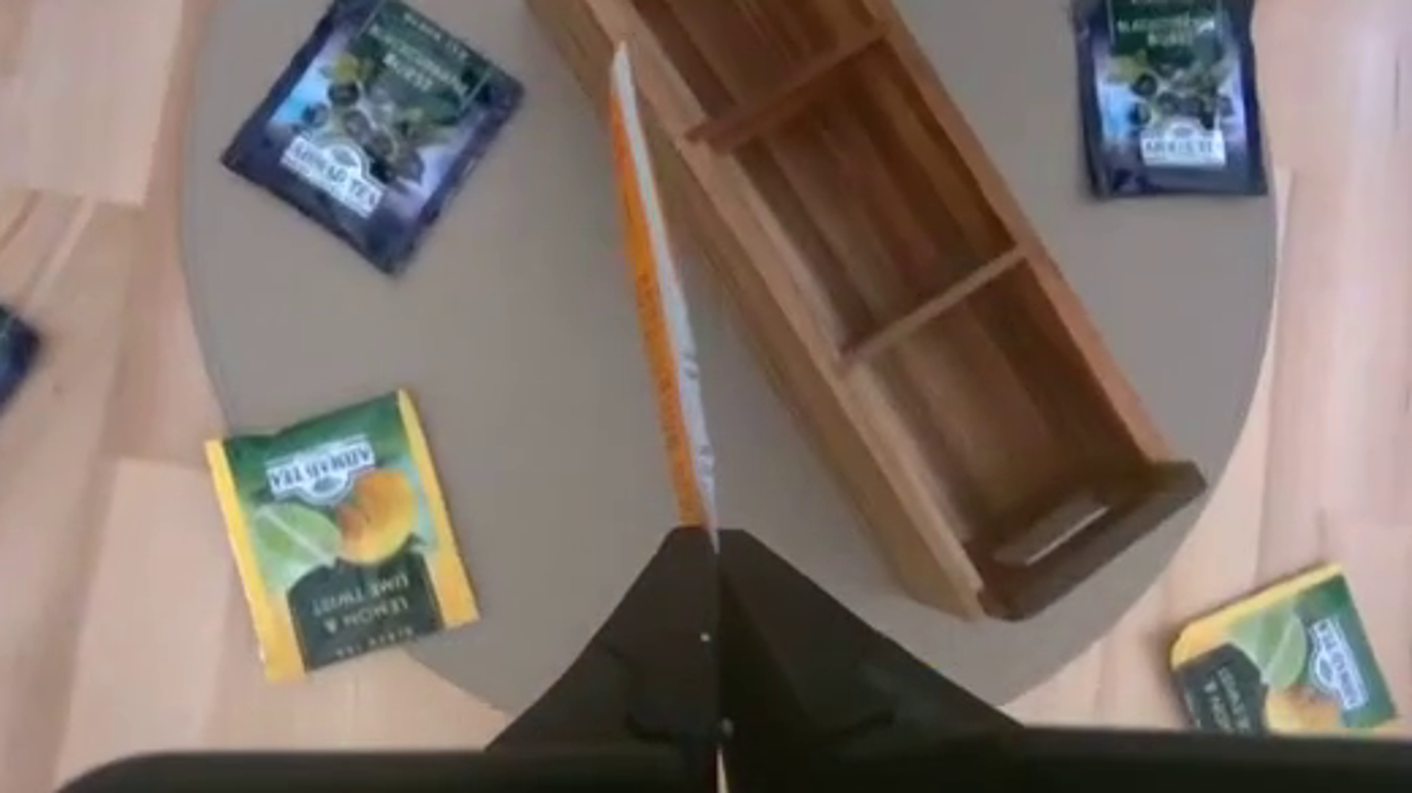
| the yellow-green packet @ column 329, row 490 span across (m) | 0.066 |
| the yellow-green packet @ column 329, row 490 → the wooden tray @ column 843, row 207 length (m) | 0.189 |
| the navy packet @ column 367, row 137 distance from viewpoint (m) | 0.278 |
| estimated width of the navy packet @ column 367, row 137 (m) | 0.065 |
